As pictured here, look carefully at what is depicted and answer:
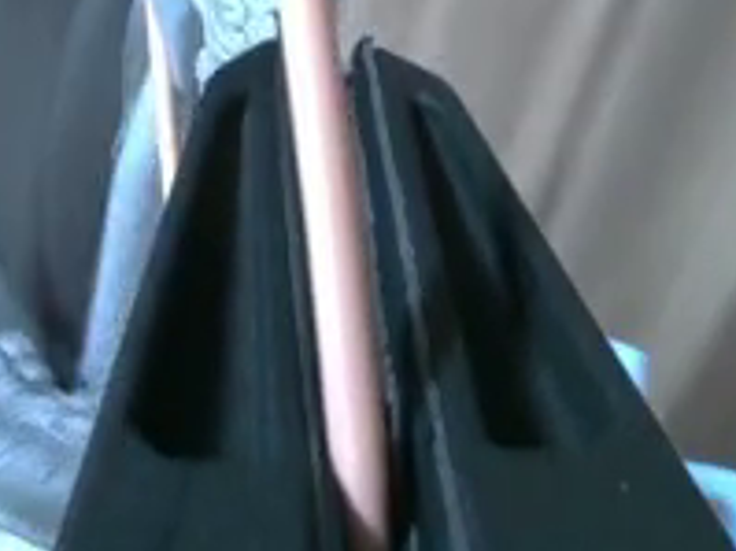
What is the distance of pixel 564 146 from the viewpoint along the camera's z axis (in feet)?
3.747

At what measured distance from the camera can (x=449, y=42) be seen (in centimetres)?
121.2

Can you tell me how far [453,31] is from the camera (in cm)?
119.4

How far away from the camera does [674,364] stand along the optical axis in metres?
1.164

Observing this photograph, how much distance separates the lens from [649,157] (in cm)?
104.2

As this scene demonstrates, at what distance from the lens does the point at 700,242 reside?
1044 millimetres

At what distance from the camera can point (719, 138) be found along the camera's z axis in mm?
957
